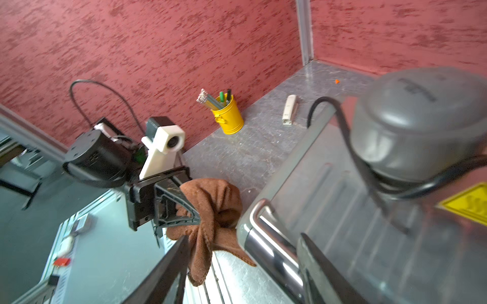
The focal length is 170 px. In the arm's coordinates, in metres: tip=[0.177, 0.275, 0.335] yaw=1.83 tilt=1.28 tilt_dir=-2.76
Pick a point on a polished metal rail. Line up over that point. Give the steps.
Polished metal rail: at (271, 237)
Where the gripper would land: (264, 267)
Error right in the image ≈ 0.011 m
Error up in the image ≈ 0.014 m
Image right, in the arm's axes = (cos(yaw), sin(yaw)) = (cos(1.83), sin(1.83)) = (-0.256, 0.967)
Image up, in the arm's axes = (-sin(yaw), cos(yaw)) = (-0.967, -0.256)
Move = error right × image right + error up × image up = 0.011 × (-0.256, 0.967) + 0.014 × (-0.967, -0.256) = (-0.016, 0.007) m
New position = tip + move = (0.177, 0.275) + (-0.016, 0.007) = (0.161, 0.282) m
Length of the move = √((-0.016)² + 0.007²) = 0.017 m
Lined up before the move (within 0.02 m)? 0.017 < 0.02, so yes
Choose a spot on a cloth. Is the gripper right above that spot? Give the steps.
Cloth: at (211, 211)
Where the gripper would land: (264, 267)
Error right in the image ≈ -0.069 m
Error up in the image ≈ 0.067 m
Image right, in the arm's axes = (cos(yaw), sin(yaw)) = (cos(1.83), sin(1.83)) = (-0.256, 0.967)
Image up, in the arm's axes = (-sin(yaw), cos(yaw)) = (-0.967, -0.256)
Move = error right × image right + error up × image up = -0.069 × (-0.256, 0.967) + 0.067 × (-0.967, -0.256) = (-0.047, -0.084) m
New position = tip + move = (0.177, 0.275) + (-0.047, -0.084) = (0.130, 0.191) m
Length of the move = √((-0.047)² + (-0.084)²) = 0.096 m
Lined up (within 0.02 m)? 0.096 ≥ 0.02, so no
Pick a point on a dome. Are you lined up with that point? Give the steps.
Dome: at (421, 124)
Where the gripper would land: (264, 267)
Error right in the image ≈ 0.117 m
Error up in the image ≈ 0.052 m
Image right, in the arm's axes = (cos(yaw), sin(yaw)) = (cos(1.83), sin(1.83)) = (-0.256, 0.967)
Image up, in the arm's axes = (-sin(yaw), cos(yaw)) = (-0.967, -0.256)
Move = error right × image right + error up × image up = 0.117 × (-0.256, 0.967) + 0.052 × (-0.967, -0.256) = (-0.080, 0.100) m
New position = tip + move = (0.177, 0.275) + (-0.080, 0.100) = (0.097, 0.375) m
Length of the move = √((-0.080)² + 0.100²) = 0.128 m
Lined up (within 0.02 m)? 0.128 ≥ 0.02, so no
